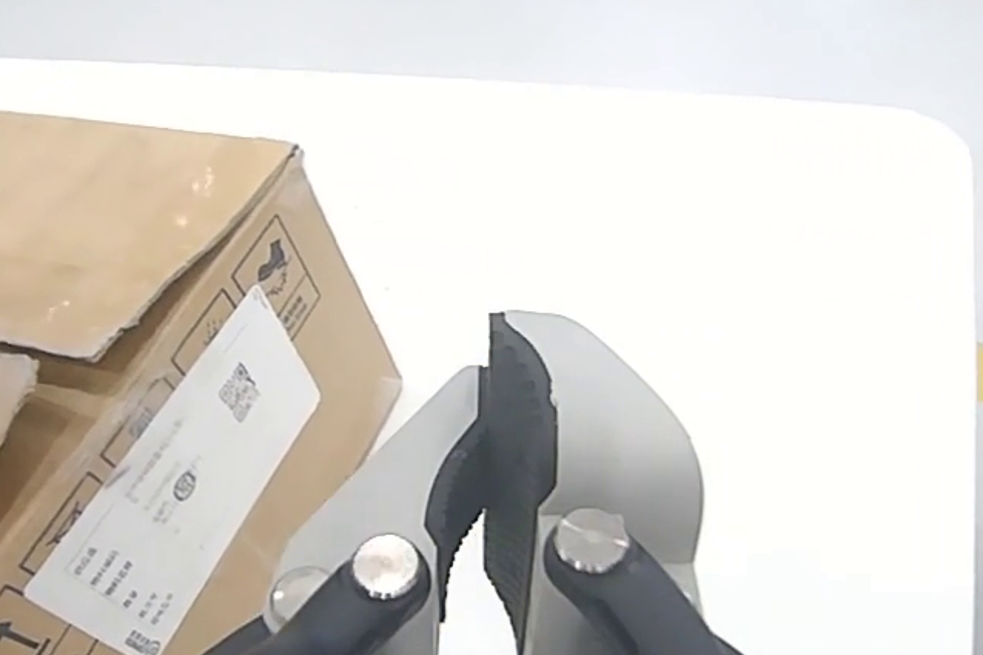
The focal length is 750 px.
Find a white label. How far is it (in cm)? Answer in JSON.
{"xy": [187, 466], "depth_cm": 26.8}
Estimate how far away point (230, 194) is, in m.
0.274
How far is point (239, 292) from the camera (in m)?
0.273
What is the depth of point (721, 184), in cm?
46.4
